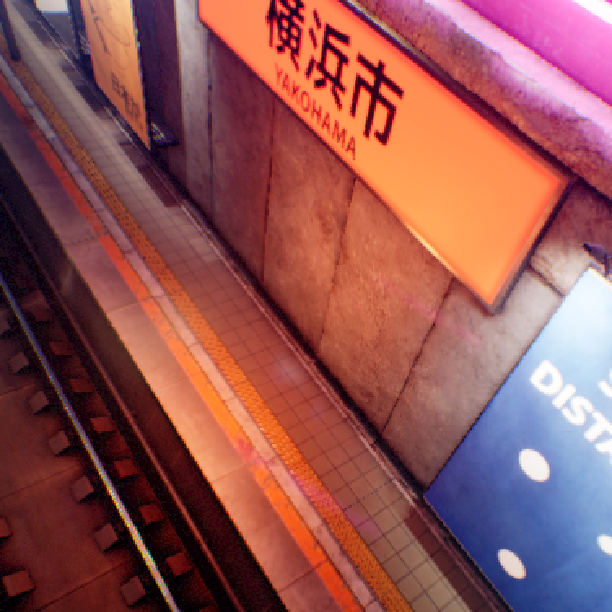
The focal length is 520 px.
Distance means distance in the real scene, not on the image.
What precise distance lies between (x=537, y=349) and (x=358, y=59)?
3.80 m

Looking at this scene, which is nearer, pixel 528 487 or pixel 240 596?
pixel 528 487

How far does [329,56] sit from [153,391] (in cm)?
591

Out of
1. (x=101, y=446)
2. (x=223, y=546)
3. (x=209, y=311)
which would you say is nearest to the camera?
(x=223, y=546)

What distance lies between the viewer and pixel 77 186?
1271 cm

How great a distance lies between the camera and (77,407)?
33.6 feet

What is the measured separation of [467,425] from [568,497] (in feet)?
6.89

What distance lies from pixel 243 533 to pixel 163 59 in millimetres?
8931

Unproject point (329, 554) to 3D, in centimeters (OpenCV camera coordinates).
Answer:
(35, 380, 750)

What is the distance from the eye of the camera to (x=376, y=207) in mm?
6942

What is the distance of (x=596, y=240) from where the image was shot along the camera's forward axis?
437 cm

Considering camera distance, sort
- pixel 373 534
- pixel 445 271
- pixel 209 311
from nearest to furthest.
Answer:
pixel 445 271 < pixel 373 534 < pixel 209 311

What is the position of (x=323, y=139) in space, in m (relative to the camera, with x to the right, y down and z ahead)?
(0.28, -2.11, 7.25)

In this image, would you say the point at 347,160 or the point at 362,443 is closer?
the point at 347,160

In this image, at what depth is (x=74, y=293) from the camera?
38.4ft

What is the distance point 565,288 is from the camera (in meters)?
4.76

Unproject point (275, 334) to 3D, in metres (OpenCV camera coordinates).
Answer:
(-0.54, 0.62, 10.42)

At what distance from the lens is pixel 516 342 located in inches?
217

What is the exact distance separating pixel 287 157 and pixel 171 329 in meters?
3.91

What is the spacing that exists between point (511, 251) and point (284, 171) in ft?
15.1

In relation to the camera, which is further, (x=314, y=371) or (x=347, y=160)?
(x=314, y=371)

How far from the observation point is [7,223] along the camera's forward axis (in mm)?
13674

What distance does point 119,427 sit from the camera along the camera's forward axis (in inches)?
403
